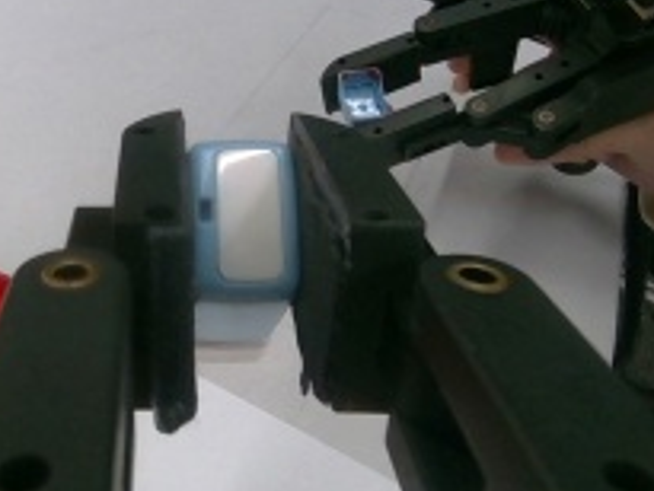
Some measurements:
Seen from the camera, of pixel (559, 272) and the blue-and-white case @ (240, 227) the further one is pixel (559, 272).
In this photo, of pixel (237, 202) and pixel (610, 135), the more distant one is pixel (610, 135).
From where the picture was taken, pixel (116, 432) is about 0.056 metres away.
Comparing pixel (327, 310) and pixel (33, 320), the smaller distance from the camera belongs to pixel (33, 320).
From the look of it, pixel (515, 1) is 0.280 metres from the camera.
